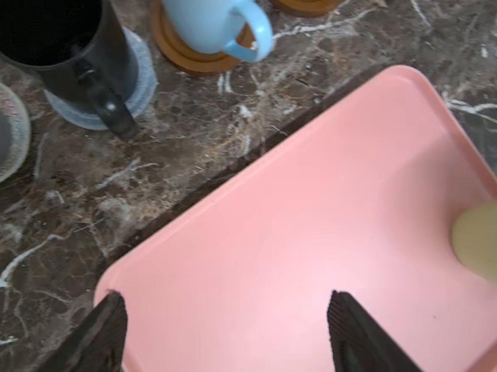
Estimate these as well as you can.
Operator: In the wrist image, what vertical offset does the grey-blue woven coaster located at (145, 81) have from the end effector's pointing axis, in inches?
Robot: 0.8 inches up
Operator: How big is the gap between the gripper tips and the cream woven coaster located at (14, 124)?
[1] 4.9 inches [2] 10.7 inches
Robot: 2
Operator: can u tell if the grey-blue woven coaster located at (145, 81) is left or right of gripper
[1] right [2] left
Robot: 2
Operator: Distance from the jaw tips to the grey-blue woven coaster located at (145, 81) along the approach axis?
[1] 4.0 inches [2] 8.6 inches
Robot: 2
